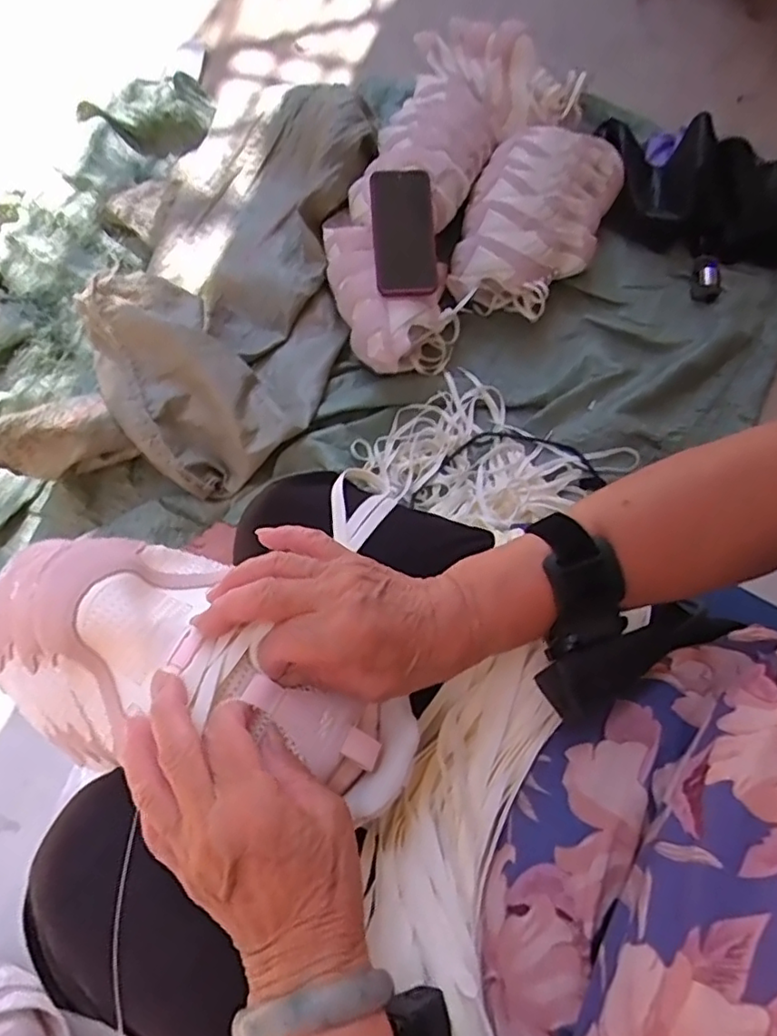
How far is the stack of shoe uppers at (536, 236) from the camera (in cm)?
95.8
